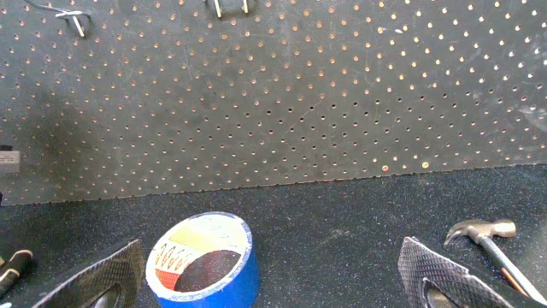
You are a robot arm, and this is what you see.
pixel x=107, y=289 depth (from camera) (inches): 3
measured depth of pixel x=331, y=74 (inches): 13
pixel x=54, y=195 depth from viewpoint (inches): 16
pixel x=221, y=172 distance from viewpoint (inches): 15
